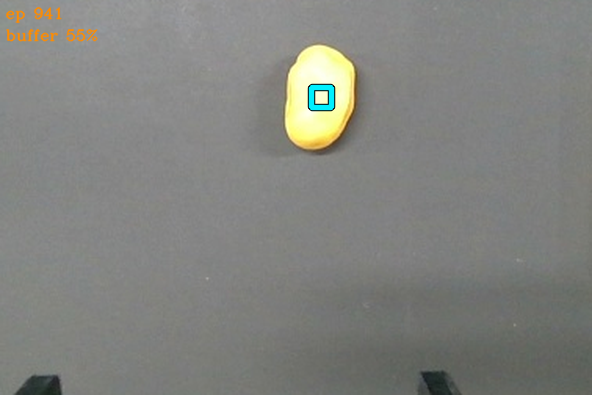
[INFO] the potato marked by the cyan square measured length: 0.093 m
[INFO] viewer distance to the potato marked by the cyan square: 0.533 m
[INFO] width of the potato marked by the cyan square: 0.063 m
